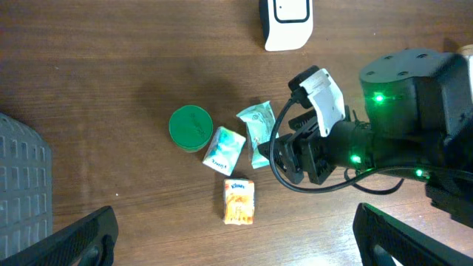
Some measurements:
Input: Tell me the distance from the camera to the teal packet at (x=256, y=115).
Output: 16.6 inches.
Input: How far back from the lens is the green screw lid?
Output: 14.2 inches.
Input: will need to grip the green screw lid, how wide is it
Output: 2.6 inches.
